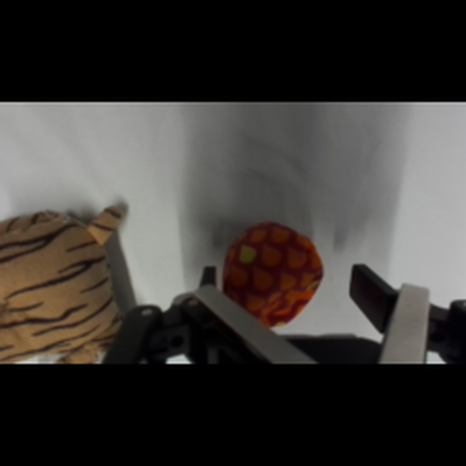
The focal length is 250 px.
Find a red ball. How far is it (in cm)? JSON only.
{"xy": [273, 273], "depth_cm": 12.9}
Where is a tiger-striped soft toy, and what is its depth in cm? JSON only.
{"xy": [53, 281], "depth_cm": 13.0}
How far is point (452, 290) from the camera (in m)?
0.188
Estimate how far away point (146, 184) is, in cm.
16.5
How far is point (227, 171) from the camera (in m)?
0.163
